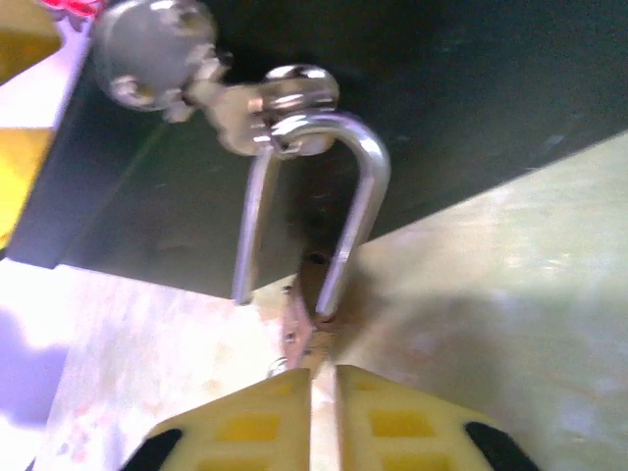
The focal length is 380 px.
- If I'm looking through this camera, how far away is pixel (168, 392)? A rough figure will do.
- Approximately 20 cm.
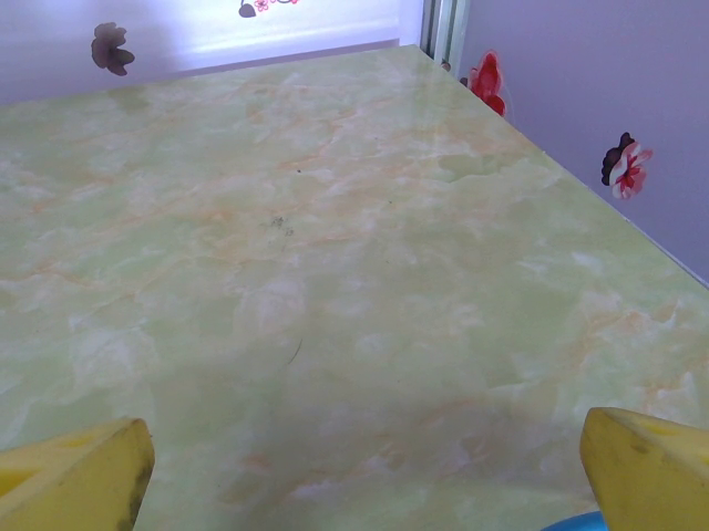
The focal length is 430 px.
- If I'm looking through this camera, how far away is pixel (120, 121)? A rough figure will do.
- Approximately 33 cm.
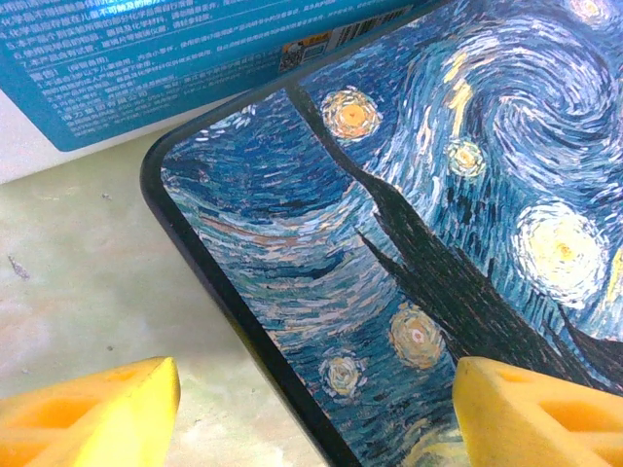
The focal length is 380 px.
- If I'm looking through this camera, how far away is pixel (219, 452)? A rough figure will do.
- Approximately 15 cm.
